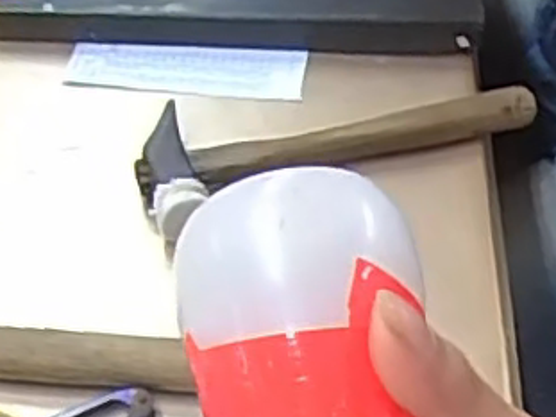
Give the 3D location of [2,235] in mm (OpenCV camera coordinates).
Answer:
(-142, 14, 524)

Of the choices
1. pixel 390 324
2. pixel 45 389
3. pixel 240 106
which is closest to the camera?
pixel 390 324

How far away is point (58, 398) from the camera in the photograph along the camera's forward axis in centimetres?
42.7

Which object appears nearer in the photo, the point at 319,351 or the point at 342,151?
the point at 319,351

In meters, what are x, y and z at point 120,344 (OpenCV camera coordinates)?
(-0.067, 0.058, 0.435)

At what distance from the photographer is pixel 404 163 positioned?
55.1 centimetres

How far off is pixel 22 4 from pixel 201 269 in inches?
15.88

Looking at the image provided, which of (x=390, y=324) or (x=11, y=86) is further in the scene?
(x=11, y=86)

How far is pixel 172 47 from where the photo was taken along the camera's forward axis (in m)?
0.632

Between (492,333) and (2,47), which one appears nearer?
(492,333)

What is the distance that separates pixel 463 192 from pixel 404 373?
12.24 inches

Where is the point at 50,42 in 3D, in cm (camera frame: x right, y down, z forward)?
(-14.0, -10.3, 63.1)

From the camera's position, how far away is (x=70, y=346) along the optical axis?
43.3cm

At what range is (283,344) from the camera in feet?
0.813

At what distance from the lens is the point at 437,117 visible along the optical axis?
21.94 inches

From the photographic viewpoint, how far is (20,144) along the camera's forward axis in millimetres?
568

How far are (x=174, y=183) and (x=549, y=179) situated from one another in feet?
1.090

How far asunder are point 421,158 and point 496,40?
29.3cm

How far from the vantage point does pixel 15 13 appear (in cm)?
62.4

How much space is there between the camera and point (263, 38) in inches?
24.64

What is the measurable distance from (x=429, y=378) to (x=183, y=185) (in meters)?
0.267

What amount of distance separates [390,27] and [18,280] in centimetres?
26.6

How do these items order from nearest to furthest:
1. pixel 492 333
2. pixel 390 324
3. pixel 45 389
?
1. pixel 390 324
2. pixel 45 389
3. pixel 492 333
